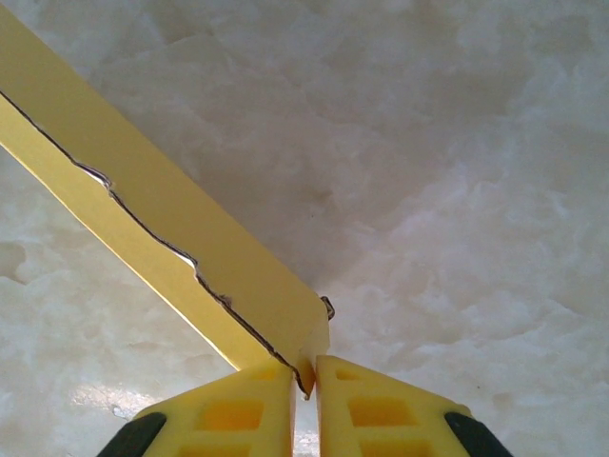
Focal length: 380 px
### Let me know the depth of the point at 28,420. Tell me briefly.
Somewhere near 24.5 centimeters.

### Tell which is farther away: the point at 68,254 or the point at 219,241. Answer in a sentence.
The point at 68,254 is further.

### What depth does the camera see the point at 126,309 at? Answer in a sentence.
The depth is 24.2 centimeters.

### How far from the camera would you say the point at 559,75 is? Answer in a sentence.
The depth is 22.8 centimeters.

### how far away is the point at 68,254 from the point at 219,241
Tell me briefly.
Best guess: 20.5 centimeters.

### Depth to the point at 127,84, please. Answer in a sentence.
That's 24.4 centimeters.

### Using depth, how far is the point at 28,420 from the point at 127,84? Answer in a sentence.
The distance is about 23.1 centimeters.

